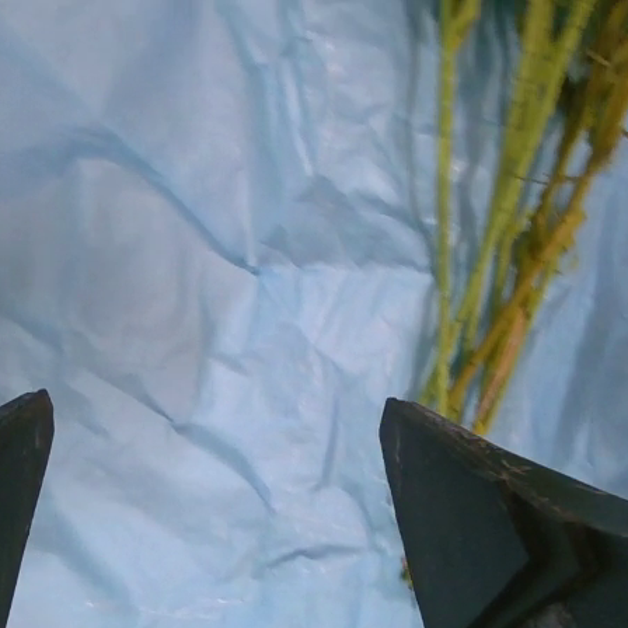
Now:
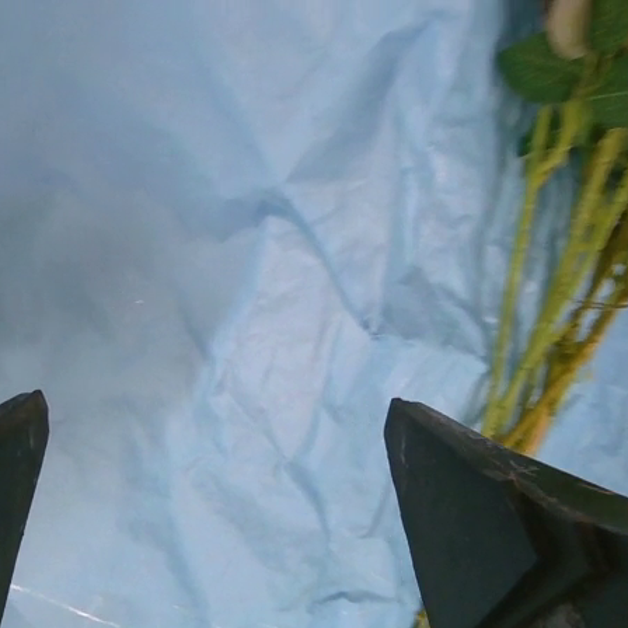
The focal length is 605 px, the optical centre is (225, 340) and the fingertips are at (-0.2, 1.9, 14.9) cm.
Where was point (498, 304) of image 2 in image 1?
[436, 202]
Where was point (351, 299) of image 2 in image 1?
[215, 233]
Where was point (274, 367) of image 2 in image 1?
[132, 328]
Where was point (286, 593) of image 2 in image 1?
[220, 564]
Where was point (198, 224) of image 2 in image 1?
out of view
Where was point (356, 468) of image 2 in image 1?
[284, 417]
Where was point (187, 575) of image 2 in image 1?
[88, 565]
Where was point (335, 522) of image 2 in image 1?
[272, 478]
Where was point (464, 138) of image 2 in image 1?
[355, 11]
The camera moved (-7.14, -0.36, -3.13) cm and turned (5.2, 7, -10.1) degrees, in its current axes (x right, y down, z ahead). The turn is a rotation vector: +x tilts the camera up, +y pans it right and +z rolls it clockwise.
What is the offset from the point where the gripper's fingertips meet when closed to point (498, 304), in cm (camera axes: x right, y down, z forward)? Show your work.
Match in image 1: (436, 202)
Lens distortion: small
Without the rotation = (436, 202) rotated by (-5.2, -7, 10.1) degrees = (369, 293)
Parallax in x = 369 - 498 = -129 px
Pixels from centre = 369 - 225 = 144 px
Depth = (focal length * move right - pixels from centre * move ahead) / parallax = (605 * (-7.14) - 144 * (-3.13)) / (-129) = (-4319.7 - (-450.72)) / (-129) = -3868.98 / (-129) = 30.0 cm
Right of the camera = (x - centre x) * depth / focal length = (498 - 225) * 30.0 / 605 = 13.5 cm
Down from the camera = (y - centre y) * depth / focal length = (304 - 340) * 30.0 / 605 = -1.8 cm
From the fingertips = (right, down, depth) - fingertips = (13.5, -1.8, 30.0) - (-0.2, 1.9, 14.9) = (13.7, -3.7, 15.1) cm
Between the fingers? no
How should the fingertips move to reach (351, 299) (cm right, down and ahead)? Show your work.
Match in image 1: (215, 233)
Lens distortion: small
Without the rotation = (215, 233) rotated by (-5.2, -7, 10.1) degrees = (156, 281)
Parallax in x = 156 - 351 = -195 px
Pixels from centre = 156 - 225 = -69 px
Depth = (focal length * move right - pixels from centre * move ahead) / parallax = (605 * (-7.14) - (-69) * (-3.13)) / (-195) = (-4319.7 - 215.97) / (-195) = -4535.67 / (-195) = 23.3 cm
Right of the camera = (x - centre x) * depth / focal length = (351 - 225) * 23.3 / 605 = 4.9 cm
Down from the camera = (y - centre y) * depth / focal length = (299 - 340) * 23.3 / 605 = -1.6 cm
From the fingertips = (right, down, depth) - fingertips = (4.9, -1.6, 23.3) - (-0.2, 1.9, 14.9) = (5.1, -3.5, 8.4) cm
Between the fingers? no
